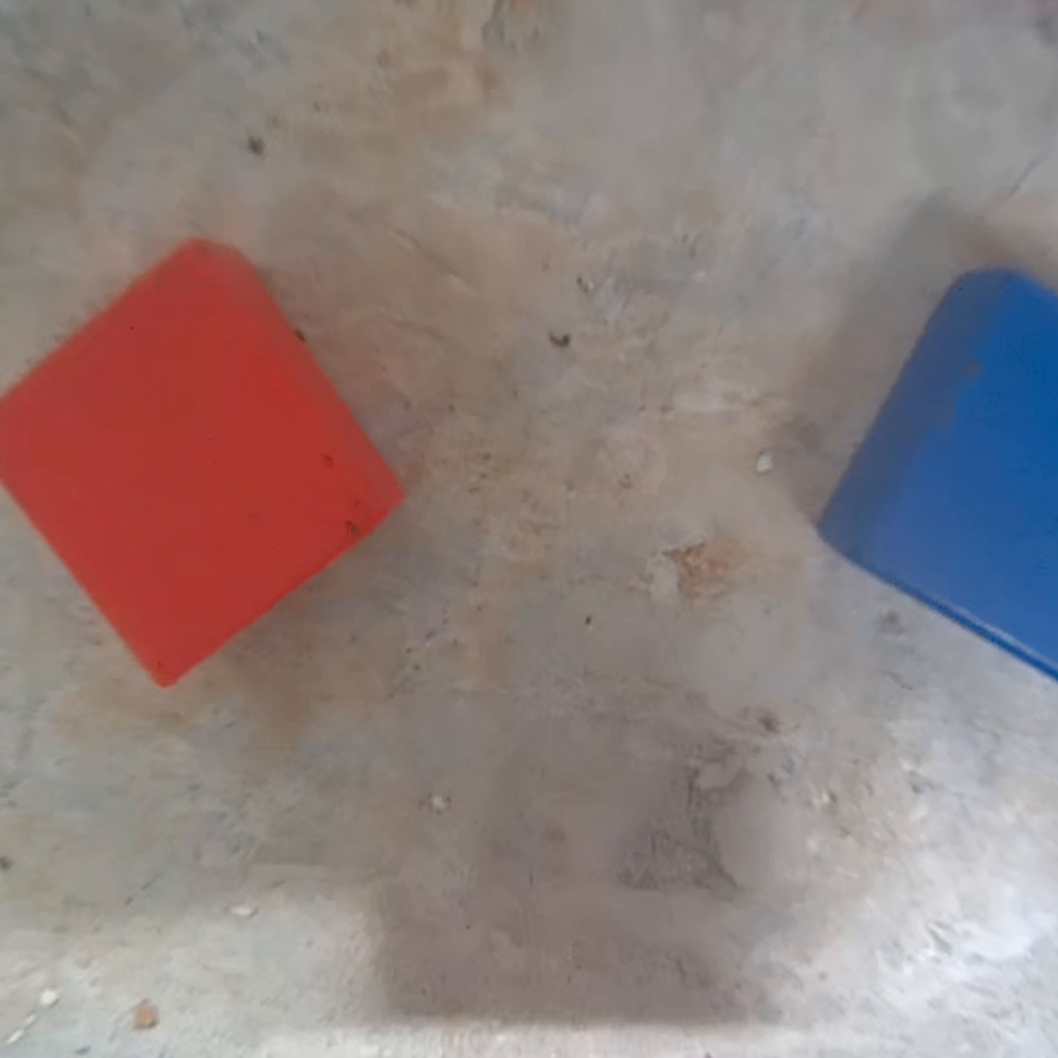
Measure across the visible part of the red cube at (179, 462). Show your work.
Real size ≈ 3.0 cm
Endpoints: (59, 555), (314, 360)
Size in the image = √((314 - 59)² + (555 - 360)²) = 321 px
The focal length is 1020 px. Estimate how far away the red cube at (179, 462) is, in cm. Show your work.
Depth = focal length · real size / size in the image = 1020 · 3.0 / 321 = 9.5 cm
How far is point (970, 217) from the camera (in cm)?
10.5
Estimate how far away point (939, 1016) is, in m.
0.125
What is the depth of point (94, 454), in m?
0.095
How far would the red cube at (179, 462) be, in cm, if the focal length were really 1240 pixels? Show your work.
Depth = focal length · real size / size in the image = 1240 · 3.0 / 321 = 11.6 cm
